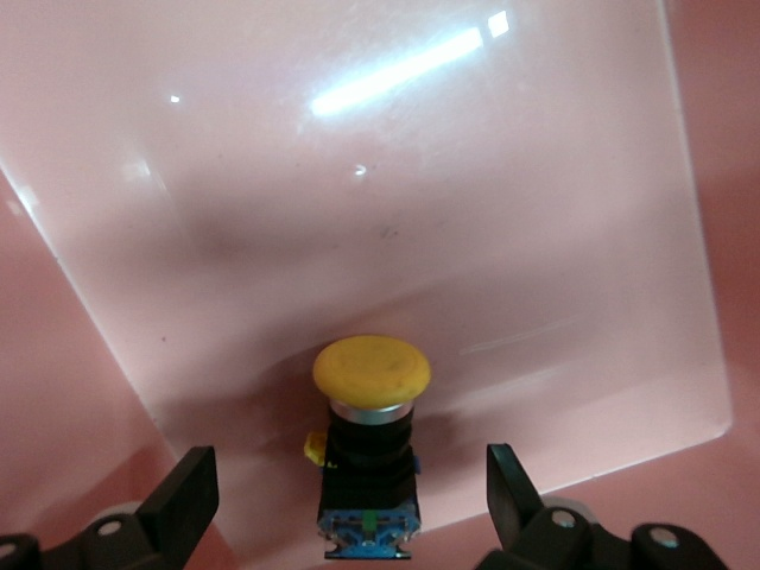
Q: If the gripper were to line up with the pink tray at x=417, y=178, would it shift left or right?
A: Right.
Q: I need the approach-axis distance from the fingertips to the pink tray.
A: 6 millimetres.
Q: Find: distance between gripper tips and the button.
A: 12 millimetres.
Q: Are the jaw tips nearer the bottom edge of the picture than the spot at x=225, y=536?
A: No.
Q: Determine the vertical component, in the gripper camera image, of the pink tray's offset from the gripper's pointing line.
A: Up 97 millimetres.
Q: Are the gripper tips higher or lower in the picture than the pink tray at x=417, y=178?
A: Lower.
